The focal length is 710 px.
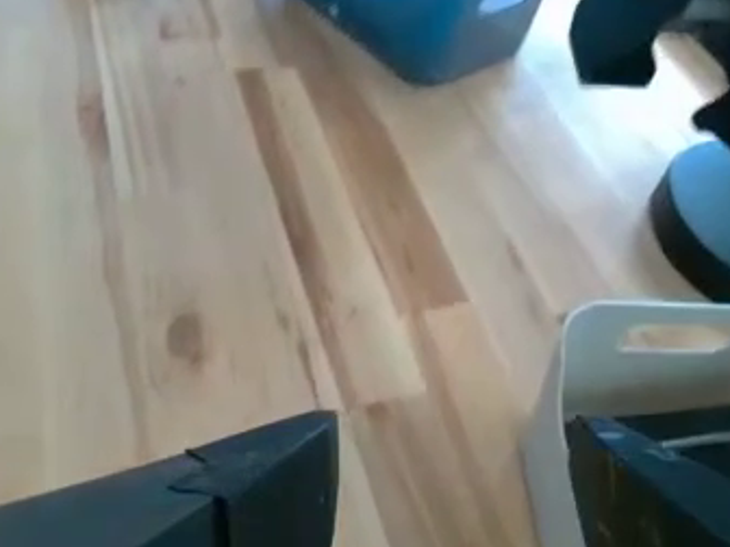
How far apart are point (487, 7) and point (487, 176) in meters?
0.124

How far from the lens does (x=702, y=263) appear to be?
1.338ft

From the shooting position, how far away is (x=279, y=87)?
495mm

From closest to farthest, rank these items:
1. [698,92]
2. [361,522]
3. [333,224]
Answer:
1. [361,522]
2. [333,224]
3. [698,92]

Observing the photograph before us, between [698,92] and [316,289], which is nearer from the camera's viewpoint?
[316,289]

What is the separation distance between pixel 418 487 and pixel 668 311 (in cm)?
13.4

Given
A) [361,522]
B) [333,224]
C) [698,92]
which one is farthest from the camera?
[698,92]

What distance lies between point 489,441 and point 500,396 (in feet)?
0.090

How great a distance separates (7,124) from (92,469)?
0.794 ft

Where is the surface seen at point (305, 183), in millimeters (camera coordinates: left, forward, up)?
(36, 434, 54)

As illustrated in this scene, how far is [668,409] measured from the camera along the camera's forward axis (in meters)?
0.320

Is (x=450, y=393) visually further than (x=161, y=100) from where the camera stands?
No

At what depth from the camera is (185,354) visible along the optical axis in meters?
0.342

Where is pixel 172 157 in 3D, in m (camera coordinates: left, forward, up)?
(0.116, 0.435, 0.070)

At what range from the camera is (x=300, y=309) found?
0.369 meters

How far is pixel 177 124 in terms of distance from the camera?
0.455 meters

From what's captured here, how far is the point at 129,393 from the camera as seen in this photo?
1.063 feet

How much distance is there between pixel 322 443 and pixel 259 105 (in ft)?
1.360

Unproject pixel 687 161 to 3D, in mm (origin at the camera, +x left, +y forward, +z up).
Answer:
(-212, 454, 73)

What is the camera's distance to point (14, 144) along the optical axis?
424mm

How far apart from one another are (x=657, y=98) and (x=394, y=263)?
297mm

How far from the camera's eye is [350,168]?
1.473ft

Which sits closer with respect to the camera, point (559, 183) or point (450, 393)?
point (450, 393)
